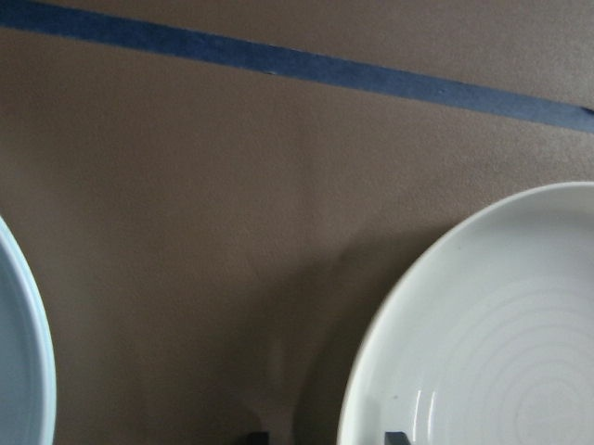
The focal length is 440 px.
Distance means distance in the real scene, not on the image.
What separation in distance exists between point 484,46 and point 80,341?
6.93 inches

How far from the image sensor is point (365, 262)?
0.16m

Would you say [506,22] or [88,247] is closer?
[88,247]

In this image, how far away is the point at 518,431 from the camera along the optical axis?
0.526 feet

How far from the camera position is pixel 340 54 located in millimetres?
154

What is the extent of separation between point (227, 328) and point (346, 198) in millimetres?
61

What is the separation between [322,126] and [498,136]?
2.71 inches

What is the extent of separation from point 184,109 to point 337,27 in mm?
61

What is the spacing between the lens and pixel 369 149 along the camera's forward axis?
0.513ft

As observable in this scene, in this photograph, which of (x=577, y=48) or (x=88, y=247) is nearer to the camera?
(x=88, y=247)

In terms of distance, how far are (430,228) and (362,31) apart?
0.246 ft

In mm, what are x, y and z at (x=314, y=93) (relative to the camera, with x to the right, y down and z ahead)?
(6, -48, 152)

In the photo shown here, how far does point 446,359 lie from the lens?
0.15 meters

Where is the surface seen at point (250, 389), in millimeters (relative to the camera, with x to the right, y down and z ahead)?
(-16, 54, 148)

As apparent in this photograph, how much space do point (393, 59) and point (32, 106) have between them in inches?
4.77

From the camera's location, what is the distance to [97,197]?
5.49 inches

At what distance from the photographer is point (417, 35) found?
16.0 cm

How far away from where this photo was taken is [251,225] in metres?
0.15

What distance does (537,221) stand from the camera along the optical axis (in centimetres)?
15.5

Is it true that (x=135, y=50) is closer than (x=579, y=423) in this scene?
Yes

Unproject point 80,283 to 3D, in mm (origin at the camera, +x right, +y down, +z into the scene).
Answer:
(-68, 17, 138)
